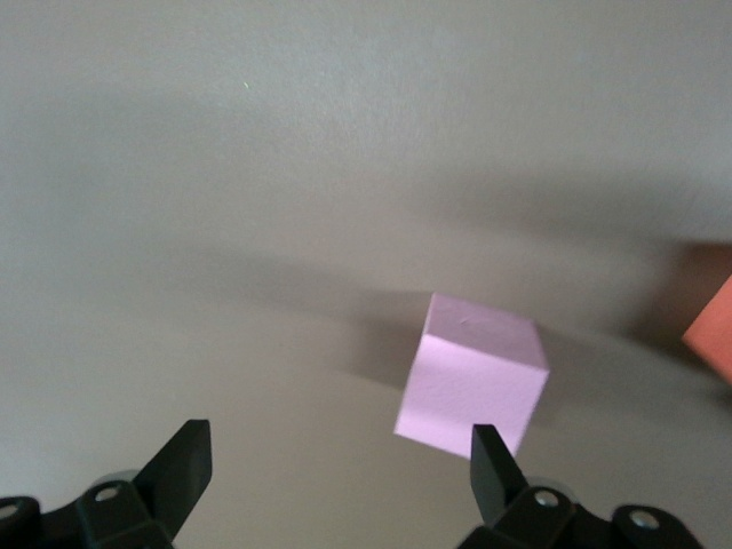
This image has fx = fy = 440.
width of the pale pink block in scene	6 cm
